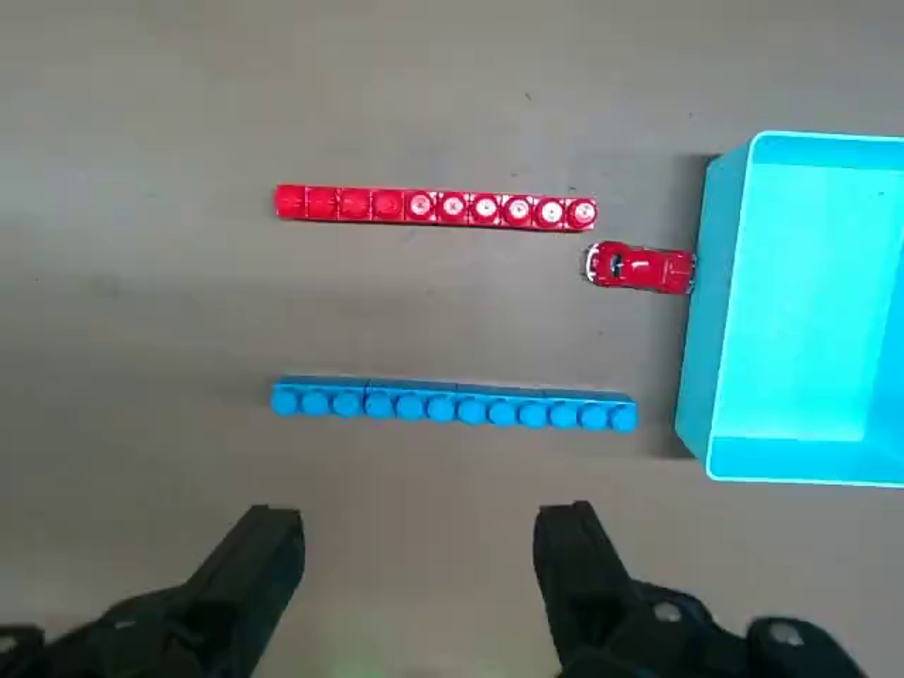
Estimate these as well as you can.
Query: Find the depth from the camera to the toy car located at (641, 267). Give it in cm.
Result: 55.8 cm
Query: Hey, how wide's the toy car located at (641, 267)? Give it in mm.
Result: 43 mm
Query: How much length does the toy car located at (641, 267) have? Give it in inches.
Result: 4.3 in
